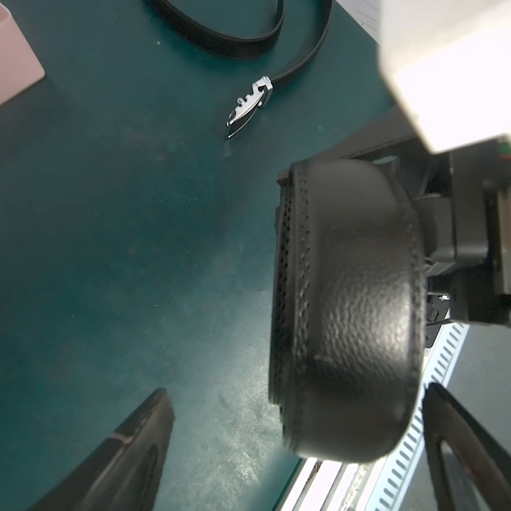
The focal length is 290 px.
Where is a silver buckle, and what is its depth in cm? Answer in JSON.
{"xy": [255, 100], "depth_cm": 37.4}
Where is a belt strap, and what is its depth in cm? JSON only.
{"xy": [238, 48], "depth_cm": 38.1}
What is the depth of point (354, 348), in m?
0.07
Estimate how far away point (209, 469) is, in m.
0.29
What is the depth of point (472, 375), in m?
0.41
